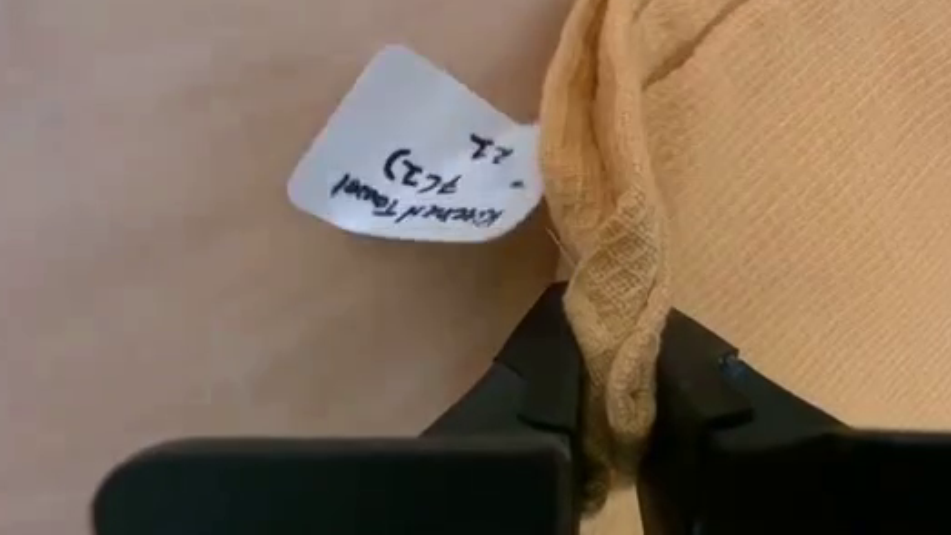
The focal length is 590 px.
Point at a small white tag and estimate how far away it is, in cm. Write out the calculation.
Location: (419, 171)
Opposite edges: (332, 114), (515, 227)
Size in pixels = √((515 - 332)² + (227 - 114)²) = 215 px
True size ≈ 4.0 cm
Distance = focal length · true size / size in pixels = 590 · 4.0 / 215 = 11.0 cm
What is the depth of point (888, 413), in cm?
14.6
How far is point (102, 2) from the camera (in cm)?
9.2
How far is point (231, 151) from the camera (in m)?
0.101
